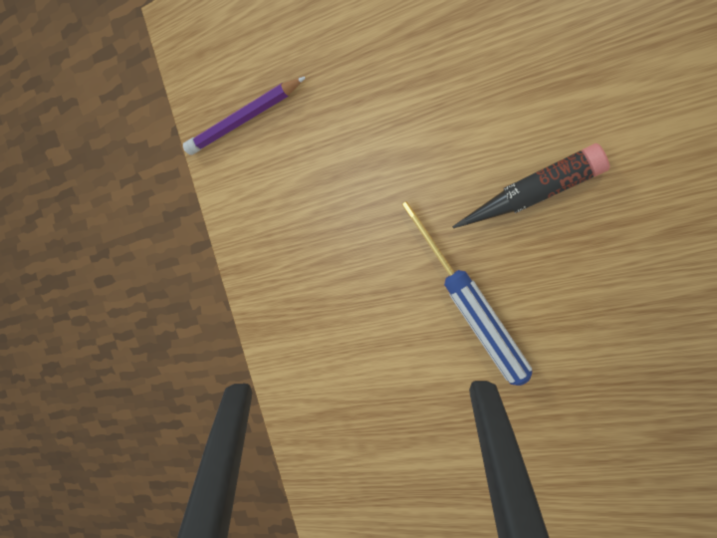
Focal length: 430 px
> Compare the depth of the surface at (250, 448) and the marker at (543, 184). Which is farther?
surface at (250, 448)
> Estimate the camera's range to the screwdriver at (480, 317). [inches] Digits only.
10
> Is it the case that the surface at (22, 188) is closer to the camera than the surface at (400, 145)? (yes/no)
No
